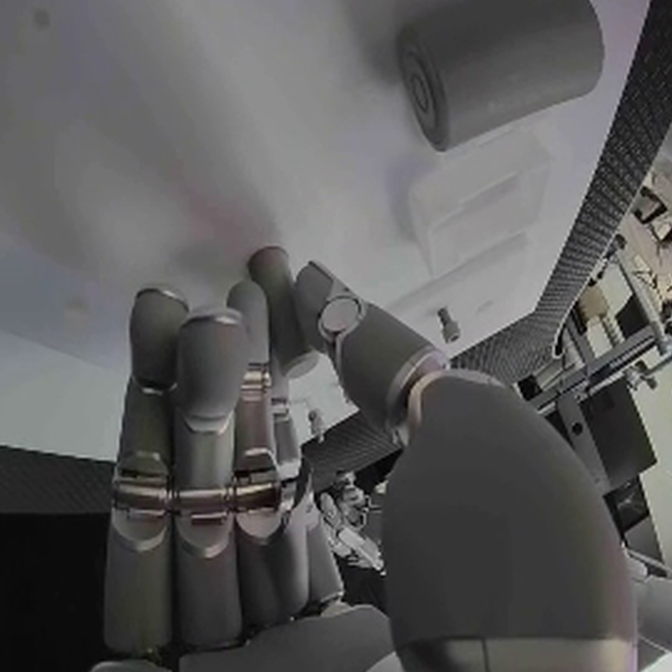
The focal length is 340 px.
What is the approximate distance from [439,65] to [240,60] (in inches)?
2.04

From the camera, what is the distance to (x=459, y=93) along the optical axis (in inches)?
3.10

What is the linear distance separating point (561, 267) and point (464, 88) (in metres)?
0.28

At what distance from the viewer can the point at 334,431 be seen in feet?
1.34

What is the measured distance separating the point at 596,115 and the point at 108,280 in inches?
9.06

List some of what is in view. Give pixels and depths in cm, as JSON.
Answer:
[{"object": "grey cylinder", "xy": [499, 63], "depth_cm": 7.4}]

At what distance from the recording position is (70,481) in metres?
0.23

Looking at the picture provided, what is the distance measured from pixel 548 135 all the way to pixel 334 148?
110 millimetres

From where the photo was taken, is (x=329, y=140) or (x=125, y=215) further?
(x=329, y=140)

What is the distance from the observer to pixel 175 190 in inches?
3.67

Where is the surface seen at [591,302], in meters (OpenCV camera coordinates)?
(1.052, -0.157, 1.153)

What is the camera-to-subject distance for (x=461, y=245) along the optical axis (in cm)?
15.8

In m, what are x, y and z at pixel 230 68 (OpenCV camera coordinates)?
(-0.028, -0.059, 0.080)

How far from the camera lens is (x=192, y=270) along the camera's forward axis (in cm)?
11.8

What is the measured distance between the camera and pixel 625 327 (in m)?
1.14

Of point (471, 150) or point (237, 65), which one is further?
point (471, 150)

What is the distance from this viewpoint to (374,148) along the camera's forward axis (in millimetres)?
123

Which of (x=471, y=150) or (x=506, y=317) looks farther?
(x=506, y=317)
